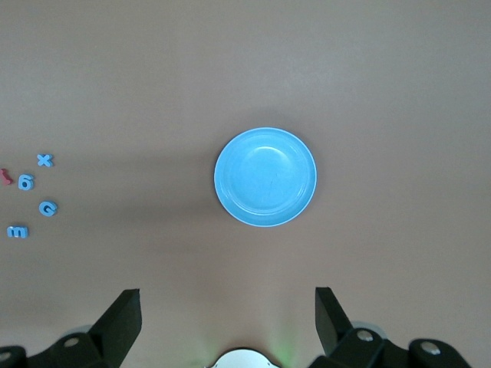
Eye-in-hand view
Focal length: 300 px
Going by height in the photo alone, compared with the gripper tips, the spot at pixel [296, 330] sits lower.
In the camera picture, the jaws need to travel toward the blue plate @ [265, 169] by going up.
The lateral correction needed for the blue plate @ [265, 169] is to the right.
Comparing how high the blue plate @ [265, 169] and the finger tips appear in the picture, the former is higher.
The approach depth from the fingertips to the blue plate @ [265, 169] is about 0.432 m.
